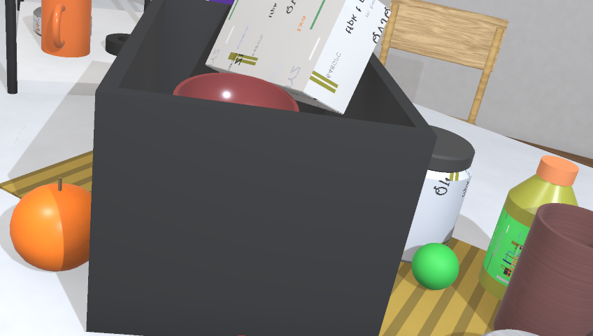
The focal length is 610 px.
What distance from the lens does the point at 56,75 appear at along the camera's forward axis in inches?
31.06

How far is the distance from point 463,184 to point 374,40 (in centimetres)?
15.3

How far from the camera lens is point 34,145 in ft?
2.105

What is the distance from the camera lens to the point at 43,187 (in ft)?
1.481

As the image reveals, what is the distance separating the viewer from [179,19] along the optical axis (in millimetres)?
608

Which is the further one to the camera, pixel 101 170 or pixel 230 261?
pixel 230 261

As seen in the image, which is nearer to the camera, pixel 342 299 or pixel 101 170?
pixel 101 170

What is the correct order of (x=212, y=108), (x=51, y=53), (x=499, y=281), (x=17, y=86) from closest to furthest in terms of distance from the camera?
(x=212, y=108), (x=499, y=281), (x=17, y=86), (x=51, y=53)

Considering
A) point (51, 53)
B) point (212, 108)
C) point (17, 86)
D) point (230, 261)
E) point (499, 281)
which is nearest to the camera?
point (212, 108)

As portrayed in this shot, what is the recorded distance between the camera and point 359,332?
0.430 metres

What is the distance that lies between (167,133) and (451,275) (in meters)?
0.276

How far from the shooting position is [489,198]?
0.723m

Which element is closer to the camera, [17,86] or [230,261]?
[230,261]

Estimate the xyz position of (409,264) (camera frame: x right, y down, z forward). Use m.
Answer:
(0.103, 0.087, 0.556)

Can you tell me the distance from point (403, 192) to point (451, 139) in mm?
187

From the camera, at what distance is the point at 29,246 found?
1.414ft

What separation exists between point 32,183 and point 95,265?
0.222m

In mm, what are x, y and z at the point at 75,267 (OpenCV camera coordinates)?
(-164, 74, 455)

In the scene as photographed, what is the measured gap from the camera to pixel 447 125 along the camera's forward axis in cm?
94.1

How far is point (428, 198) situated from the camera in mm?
522

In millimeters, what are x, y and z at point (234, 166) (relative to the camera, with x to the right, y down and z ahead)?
(-37, -1, 365)

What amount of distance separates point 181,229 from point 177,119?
2.88 inches

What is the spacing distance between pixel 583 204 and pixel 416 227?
1.097 ft
